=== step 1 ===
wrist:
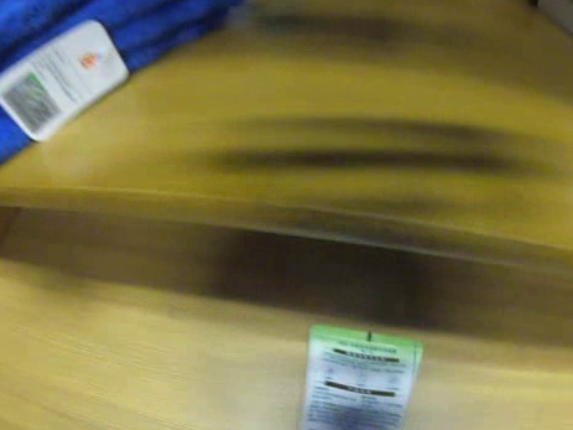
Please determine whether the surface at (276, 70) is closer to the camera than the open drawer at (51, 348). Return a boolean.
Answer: true
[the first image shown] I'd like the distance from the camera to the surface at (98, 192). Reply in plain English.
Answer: Close to 11.8 cm.
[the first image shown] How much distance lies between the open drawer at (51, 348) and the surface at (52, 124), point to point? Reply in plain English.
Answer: I'd say 14.1 cm.
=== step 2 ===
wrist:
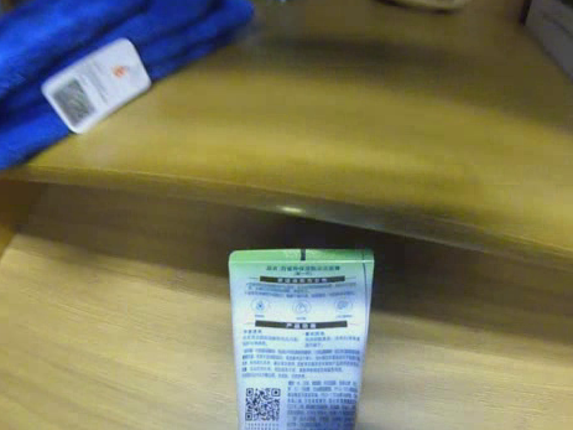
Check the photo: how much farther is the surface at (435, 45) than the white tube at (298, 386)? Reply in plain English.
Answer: About 13.1 cm.
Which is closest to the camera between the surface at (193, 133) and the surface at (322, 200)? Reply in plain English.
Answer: The closer one is the surface at (322, 200).
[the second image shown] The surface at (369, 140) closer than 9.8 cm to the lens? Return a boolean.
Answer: false
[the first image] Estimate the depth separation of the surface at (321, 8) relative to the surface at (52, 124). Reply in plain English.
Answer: Around 9.0 cm deeper.
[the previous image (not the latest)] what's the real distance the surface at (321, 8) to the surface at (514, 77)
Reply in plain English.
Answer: Estimated: 13.3 cm.
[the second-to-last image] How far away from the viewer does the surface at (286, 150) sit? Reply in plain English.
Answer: The depth is 12.4 cm.
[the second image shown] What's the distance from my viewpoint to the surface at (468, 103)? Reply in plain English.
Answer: I'd say 18.3 cm.
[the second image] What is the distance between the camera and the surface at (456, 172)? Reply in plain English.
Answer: 14.6 cm or so.
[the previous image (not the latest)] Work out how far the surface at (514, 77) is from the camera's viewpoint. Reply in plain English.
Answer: 16.3 cm from the camera.
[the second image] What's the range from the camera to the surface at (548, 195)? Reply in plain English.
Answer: Estimated at 13.9 cm.
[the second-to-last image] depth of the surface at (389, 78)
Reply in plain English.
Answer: About 15.7 cm.
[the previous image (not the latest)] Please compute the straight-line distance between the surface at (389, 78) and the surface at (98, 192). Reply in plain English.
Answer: I get 12.1 cm.
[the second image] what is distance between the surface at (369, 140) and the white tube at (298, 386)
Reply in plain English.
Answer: About 10.9 cm apart.
